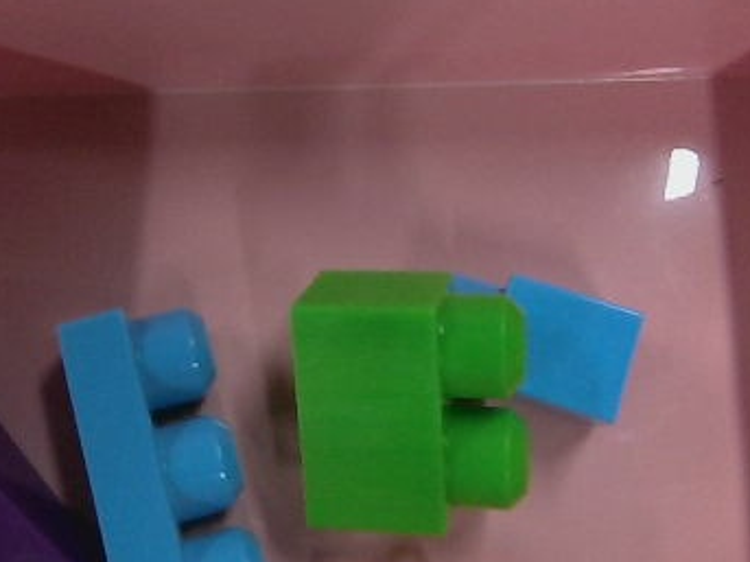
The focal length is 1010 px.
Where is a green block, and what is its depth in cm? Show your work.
Location: (401, 359)
Opposite edges: (407, 274), (413, 532)
Size in the image = √((413 − 407)² + (532 − 274)²) = 258 px
Physical size ≈ 6.8 cm
Depth = focal length × physical size / size in the image = 1010 × 6.8 / 258 = 26.6 cm
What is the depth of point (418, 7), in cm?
28.0
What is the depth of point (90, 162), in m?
0.325
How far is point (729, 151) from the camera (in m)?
0.320
